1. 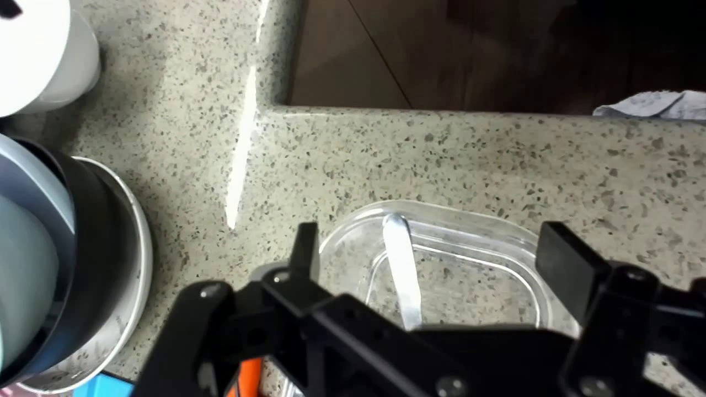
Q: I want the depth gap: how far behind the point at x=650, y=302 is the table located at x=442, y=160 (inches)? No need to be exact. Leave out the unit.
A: 6
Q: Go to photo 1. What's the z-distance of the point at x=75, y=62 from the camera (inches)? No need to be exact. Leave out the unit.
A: 12
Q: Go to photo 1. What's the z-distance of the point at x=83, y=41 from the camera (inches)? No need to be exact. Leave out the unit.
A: 13
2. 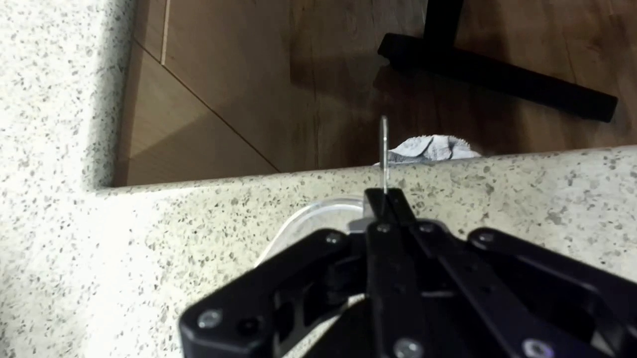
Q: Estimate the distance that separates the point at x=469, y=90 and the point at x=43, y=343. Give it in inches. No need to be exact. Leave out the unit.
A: 47
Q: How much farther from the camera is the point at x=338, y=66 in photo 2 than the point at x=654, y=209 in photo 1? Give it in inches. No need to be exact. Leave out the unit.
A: 41
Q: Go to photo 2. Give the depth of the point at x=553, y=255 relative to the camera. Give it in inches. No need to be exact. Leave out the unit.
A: 4
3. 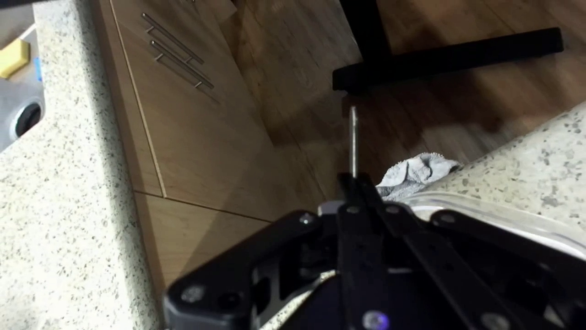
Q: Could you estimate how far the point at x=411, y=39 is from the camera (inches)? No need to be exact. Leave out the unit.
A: 48
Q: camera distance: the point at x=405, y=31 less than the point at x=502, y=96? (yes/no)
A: no
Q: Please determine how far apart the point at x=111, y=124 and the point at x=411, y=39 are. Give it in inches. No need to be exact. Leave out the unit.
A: 44
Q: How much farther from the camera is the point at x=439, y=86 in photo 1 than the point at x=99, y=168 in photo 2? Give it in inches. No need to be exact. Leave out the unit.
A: 31
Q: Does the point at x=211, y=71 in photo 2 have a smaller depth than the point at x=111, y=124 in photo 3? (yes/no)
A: no
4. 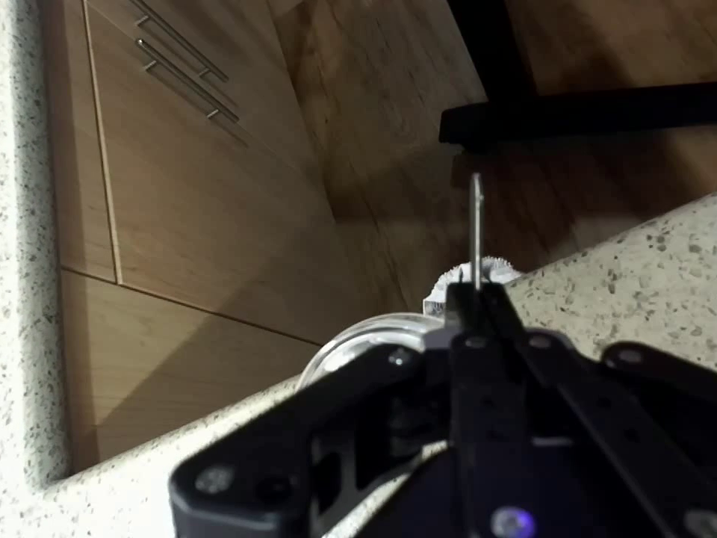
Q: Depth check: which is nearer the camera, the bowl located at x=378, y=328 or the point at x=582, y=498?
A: point at x=582, y=498
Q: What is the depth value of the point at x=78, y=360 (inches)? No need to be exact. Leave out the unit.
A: 17
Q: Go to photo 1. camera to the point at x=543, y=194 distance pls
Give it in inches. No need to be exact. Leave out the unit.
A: 9
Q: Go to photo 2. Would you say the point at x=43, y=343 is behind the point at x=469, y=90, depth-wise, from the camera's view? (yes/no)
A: no
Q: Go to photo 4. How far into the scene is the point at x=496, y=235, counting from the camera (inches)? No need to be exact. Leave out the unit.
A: 46
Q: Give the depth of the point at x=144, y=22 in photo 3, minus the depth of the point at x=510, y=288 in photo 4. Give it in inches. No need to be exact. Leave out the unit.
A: 20
